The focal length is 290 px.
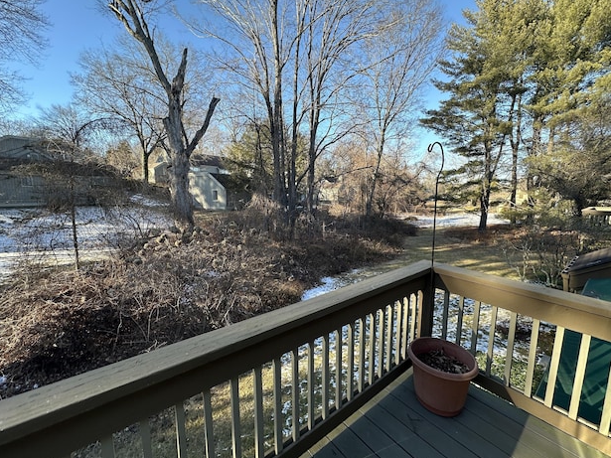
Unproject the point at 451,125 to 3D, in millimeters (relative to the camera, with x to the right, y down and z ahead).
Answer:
(6613, -4681, 12882)

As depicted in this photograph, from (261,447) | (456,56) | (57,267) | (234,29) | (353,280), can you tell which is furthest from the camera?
(456,56)

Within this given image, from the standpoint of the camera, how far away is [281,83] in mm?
9163

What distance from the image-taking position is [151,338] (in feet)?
12.5

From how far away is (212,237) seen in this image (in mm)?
6373

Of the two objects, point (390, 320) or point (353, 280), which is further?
point (353, 280)

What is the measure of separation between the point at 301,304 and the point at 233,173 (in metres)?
19.3

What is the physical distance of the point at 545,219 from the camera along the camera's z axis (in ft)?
24.5

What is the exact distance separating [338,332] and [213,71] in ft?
33.4

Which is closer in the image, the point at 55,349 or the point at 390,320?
the point at 390,320

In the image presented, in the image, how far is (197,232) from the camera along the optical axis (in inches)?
247

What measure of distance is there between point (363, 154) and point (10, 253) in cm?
1333

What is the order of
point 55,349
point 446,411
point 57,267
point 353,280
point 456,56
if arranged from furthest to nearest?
point 456,56
point 353,280
point 57,267
point 55,349
point 446,411

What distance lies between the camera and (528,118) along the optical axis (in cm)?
1196

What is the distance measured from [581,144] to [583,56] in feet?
13.1

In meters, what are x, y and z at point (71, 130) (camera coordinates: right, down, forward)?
(-4.09, -1.72, 5.06)

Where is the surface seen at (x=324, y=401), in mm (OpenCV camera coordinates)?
(104, 942, 1576)

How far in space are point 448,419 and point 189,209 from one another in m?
8.08

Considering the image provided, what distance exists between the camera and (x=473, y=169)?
42.3 feet

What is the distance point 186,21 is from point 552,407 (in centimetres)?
1097

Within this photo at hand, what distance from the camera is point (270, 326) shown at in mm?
1164

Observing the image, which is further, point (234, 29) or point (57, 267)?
point (234, 29)

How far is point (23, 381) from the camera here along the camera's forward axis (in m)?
3.11
